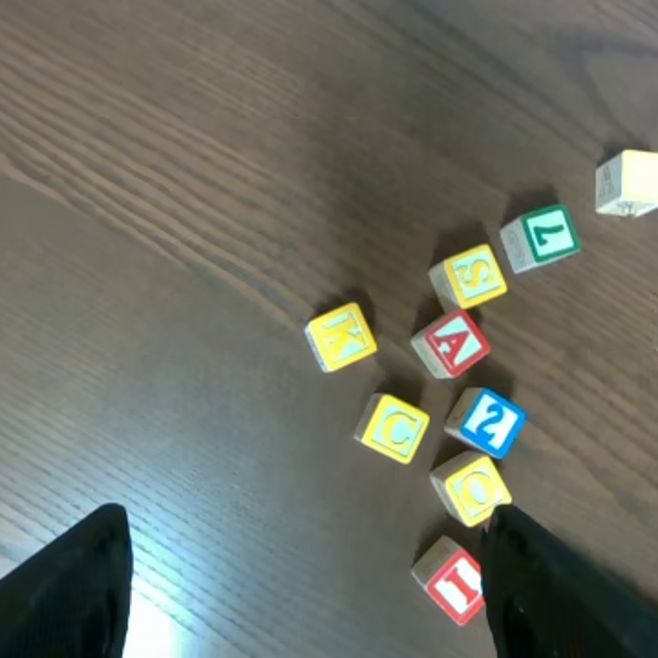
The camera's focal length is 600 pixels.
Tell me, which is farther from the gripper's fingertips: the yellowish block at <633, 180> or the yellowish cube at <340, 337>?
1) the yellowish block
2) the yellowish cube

1

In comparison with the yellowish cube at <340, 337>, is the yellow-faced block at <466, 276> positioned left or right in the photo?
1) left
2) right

2

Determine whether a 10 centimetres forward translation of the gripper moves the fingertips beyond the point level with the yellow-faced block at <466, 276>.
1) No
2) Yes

1

